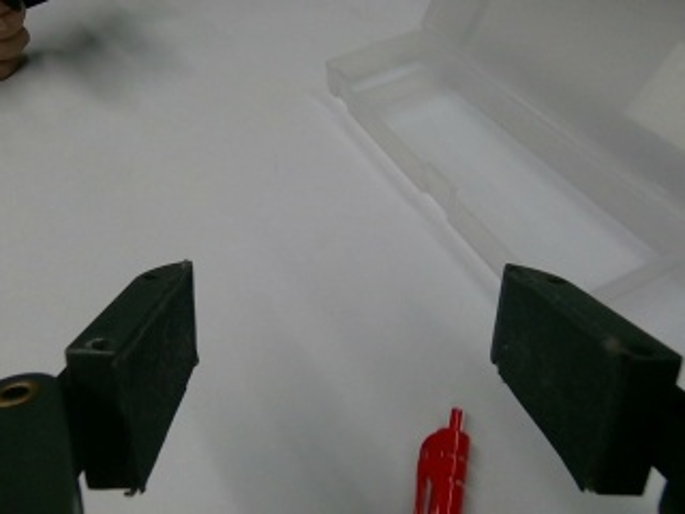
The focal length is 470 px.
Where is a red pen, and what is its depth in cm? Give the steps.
Position in the image: (442, 452)
Edge pixels: (420, 459), (465, 462)
Size in pixels = sqrt((465 - 420)^2 + (462 - 459)^2) = 45 px
True size: about 1.5 cm
Distance from the camera = focal length * true size / size in pixels = 470 * 1.5 / 45 = 15.7 cm
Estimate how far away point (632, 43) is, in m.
0.22
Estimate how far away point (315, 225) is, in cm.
24.4
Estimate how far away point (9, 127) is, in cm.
33.6
